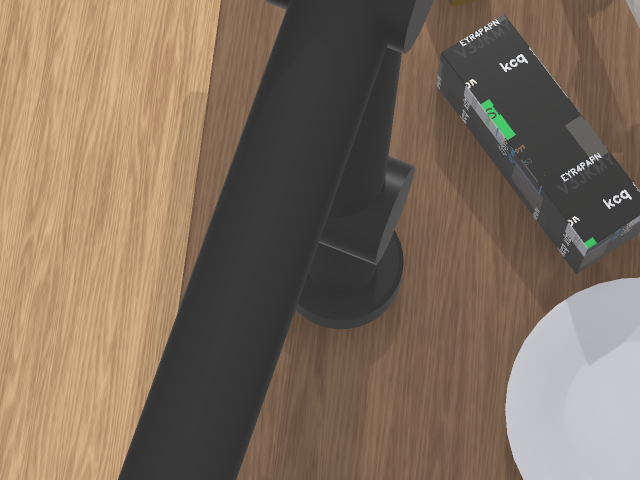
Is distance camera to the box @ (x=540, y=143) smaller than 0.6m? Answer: no
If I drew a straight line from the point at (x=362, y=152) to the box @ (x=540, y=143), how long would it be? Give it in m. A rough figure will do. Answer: Around 0.3m.
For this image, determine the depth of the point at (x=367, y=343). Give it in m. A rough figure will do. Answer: The camera is 1.4m from the point at (x=367, y=343).
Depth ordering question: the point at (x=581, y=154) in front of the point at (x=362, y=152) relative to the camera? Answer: no
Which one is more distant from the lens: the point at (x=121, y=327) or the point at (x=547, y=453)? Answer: The more distant is the point at (x=121, y=327).
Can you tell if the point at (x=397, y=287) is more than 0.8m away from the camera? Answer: yes
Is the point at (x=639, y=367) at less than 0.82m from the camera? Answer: no
